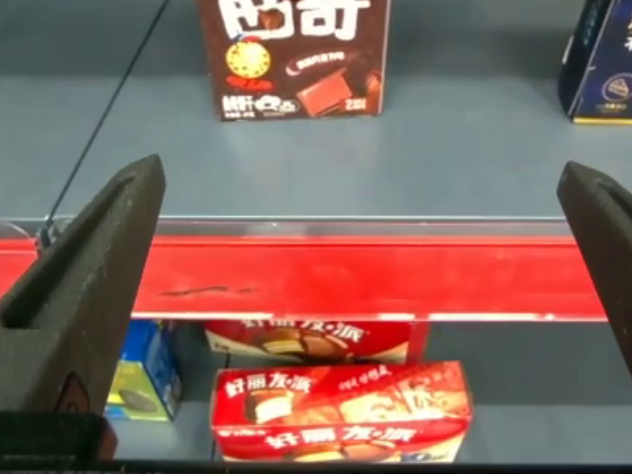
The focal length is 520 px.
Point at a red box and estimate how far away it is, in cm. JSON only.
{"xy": [374, 411], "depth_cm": 48.0}
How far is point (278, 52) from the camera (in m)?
0.260
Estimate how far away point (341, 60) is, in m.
0.265
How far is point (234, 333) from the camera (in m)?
0.607
